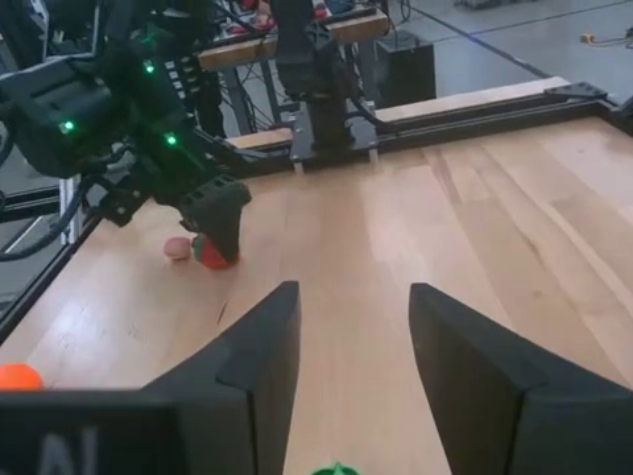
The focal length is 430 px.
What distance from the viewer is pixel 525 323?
0.323 m

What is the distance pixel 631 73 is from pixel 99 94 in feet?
11.733

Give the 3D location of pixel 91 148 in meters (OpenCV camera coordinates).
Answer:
(-0.167, -0.066, 0.316)

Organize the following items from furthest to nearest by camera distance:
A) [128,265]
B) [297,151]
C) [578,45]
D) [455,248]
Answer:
[578,45] > [297,151] > [128,265] > [455,248]

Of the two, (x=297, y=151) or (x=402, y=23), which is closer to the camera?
(x=297, y=151)

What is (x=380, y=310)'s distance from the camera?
366 mm

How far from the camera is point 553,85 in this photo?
0.697 m

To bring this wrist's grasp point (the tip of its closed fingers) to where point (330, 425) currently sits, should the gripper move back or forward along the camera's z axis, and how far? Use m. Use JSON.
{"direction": "forward", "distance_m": 0.177}

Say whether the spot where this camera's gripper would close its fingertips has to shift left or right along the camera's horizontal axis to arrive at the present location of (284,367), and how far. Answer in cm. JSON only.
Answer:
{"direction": "left", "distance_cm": 1.7}

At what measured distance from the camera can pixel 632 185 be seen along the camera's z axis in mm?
443

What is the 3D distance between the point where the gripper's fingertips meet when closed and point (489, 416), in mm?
43

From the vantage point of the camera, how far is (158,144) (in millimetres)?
359

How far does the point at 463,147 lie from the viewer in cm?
59.2

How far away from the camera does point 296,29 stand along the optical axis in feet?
1.695

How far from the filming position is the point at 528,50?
3.683 metres

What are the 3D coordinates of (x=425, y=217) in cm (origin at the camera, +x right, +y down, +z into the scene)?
(11.9, -2.3, 46.8)

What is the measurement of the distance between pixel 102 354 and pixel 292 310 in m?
0.367

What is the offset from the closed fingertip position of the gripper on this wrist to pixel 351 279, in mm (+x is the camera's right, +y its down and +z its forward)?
(22, 22, 299)

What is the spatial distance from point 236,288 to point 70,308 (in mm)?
186

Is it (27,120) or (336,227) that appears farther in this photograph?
(336,227)

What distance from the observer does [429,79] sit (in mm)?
2455

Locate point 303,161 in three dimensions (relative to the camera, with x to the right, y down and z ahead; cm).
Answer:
(-1.8, -10.7, 60.6)

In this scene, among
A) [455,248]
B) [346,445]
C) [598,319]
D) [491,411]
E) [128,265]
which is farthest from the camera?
[128,265]

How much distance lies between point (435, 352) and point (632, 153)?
0.542m

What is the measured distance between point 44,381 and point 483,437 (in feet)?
1.340

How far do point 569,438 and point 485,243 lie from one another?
0.382 metres

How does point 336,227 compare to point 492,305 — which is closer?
point 492,305
